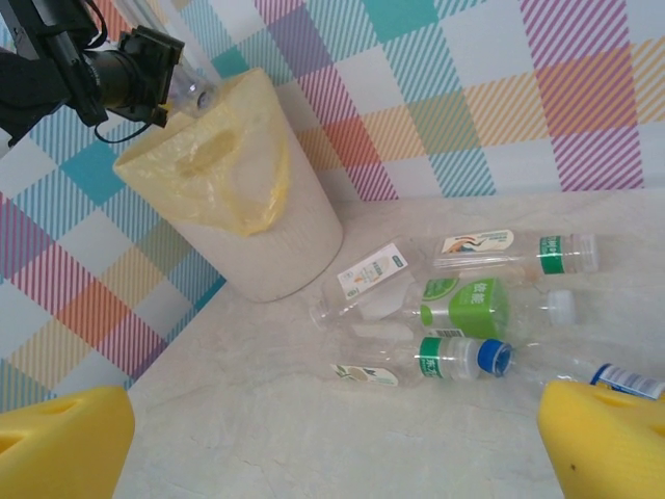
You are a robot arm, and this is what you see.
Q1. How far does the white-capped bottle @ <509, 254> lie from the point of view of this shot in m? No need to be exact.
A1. 0.43

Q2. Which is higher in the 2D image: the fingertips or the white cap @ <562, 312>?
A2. the white cap @ <562, 312>

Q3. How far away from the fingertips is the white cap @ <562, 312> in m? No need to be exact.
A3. 0.34

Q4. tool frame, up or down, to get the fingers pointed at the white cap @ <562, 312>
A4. down

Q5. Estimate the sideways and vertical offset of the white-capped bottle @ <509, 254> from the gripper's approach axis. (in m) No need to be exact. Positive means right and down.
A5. 0.19, 0.12

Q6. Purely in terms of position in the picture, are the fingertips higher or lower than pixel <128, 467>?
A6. higher

